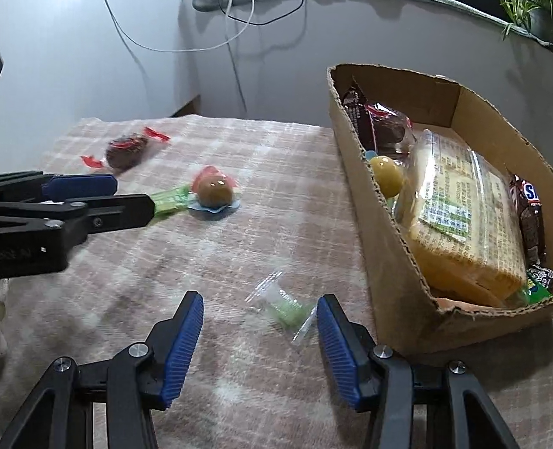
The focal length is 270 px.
If I'm looking through this camera, how far away is point [173, 60]? (Unit: centimetres) A rough figure will do. Say it as you would aloud.
Fifty-three centimetres.
How much further from the camera does point [311, 73] appear to be than point [194, 339]? (Unit: centimetres) A rough figure will do. Say it as you would aloud.
Forty-six centimetres.
Can you tell me whether point [81, 74] or point [283, 113] is closer to the camera?
Point [81, 74].
Which is nearer to us in this shot, point [349, 190] or point [258, 3]?
Point [349, 190].
Could you tell me how far apart point [258, 3] and point [311, 73] really are? (Unit: centimetres) A rough figure will do. Say it as you would aloud.
Twenty-two centimetres.
